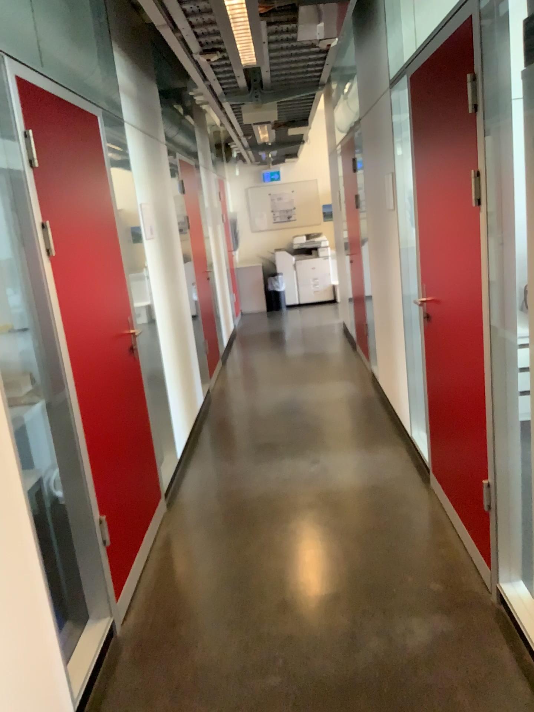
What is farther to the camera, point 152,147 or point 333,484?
point 152,147

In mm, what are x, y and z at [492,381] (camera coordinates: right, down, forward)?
(796, 115, 2096)

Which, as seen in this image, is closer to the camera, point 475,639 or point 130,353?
point 475,639

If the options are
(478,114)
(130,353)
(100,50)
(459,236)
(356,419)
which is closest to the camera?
(478,114)

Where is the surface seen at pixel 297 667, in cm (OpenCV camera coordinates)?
(11, 112, 210)

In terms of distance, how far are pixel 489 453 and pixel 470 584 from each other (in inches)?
24.3

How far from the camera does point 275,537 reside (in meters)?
2.97

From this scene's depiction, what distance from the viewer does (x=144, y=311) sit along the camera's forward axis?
363 centimetres

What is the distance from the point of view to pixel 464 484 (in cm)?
264

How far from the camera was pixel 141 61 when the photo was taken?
392 centimetres

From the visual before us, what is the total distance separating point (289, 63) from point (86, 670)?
119 inches

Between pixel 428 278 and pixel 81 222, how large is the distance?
5.12 feet

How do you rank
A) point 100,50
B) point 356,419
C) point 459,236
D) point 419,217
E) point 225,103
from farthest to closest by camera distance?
1. point 356,419
2. point 225,103
3. point 100,50
4. point 419,217
5. point 459,236

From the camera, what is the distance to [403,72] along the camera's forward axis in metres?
2.79

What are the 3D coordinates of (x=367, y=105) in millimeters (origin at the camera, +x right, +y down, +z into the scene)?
(682, -1631, 4012)

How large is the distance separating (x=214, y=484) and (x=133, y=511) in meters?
0.83

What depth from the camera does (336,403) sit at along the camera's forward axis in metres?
4.84

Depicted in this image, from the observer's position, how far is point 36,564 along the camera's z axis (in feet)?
5.64

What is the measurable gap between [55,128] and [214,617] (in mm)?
2020

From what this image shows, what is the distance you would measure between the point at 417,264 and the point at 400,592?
1.51 m

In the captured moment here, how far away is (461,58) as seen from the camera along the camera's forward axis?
6.63 ft

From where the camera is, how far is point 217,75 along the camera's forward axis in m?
3.29
